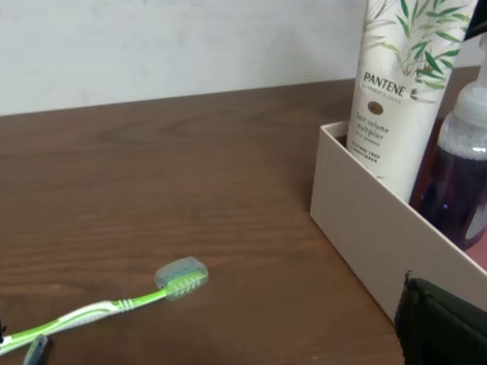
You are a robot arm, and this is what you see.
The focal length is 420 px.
1. Between the tube at pixel [406, 65] and the bottle at pixel [470, 155], which lies closer to the gripper fingers?
It's the tube.
2. Forward distance along the approach axis, fingertips to the toothbrush at pixel [118, 304] (inches)?
Roughly 5.9 inches.
3. Q: lateral offset of the toothbrush at pixel [118, 304] from the end effector's fingertips. In inches, please.
Close to 2.0 inches to the left.
4. Relative to the claw's center line in the wrist camera, how far up or down is the toothbrush at pixel [118, 304] (inches)?
You need 6.1 inches down.
